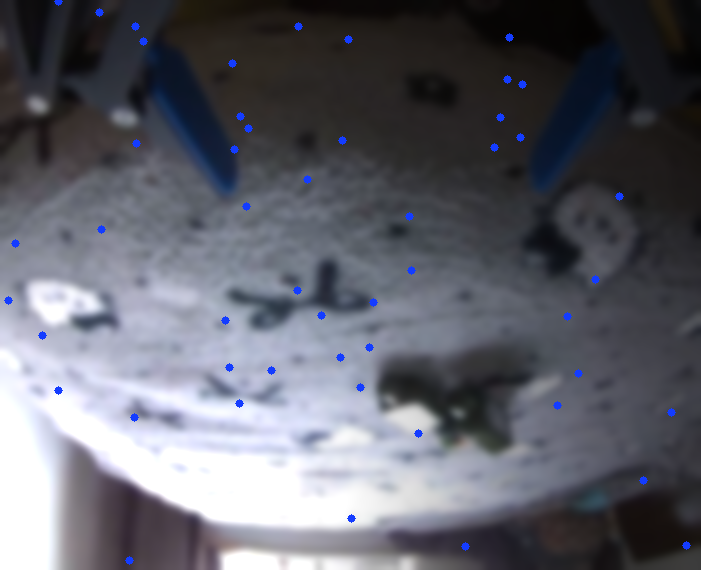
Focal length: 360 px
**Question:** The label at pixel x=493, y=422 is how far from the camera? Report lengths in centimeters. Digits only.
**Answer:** 30.6

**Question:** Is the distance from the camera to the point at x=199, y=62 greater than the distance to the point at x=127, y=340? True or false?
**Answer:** False.

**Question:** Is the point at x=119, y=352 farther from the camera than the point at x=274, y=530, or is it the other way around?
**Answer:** point at x=274, y=530

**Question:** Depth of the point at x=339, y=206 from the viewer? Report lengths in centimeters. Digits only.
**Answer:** 17.7

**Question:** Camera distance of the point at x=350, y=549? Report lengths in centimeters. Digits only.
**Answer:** 139.9

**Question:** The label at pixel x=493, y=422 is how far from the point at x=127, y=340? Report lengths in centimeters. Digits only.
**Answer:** 33.3

